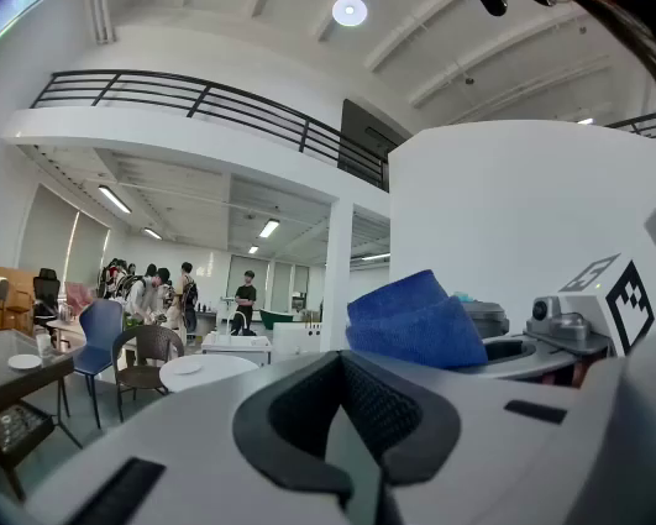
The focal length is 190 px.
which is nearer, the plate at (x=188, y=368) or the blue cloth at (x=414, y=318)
The blue cloth.
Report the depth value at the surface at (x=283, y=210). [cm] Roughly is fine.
349 cm.
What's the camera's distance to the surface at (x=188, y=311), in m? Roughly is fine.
2.91 m.
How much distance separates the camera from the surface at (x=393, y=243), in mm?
2738 mm.
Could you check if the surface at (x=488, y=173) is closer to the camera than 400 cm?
Yep.
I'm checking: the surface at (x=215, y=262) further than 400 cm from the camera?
Yep.
